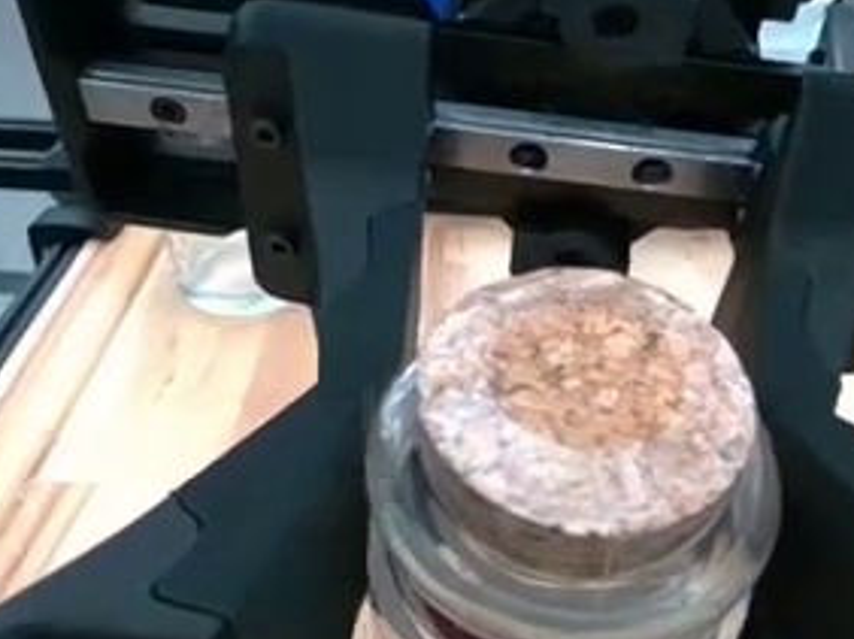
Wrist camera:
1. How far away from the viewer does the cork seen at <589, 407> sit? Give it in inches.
around 3.4 in
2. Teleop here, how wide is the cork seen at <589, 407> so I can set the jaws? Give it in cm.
around 2.9 cm
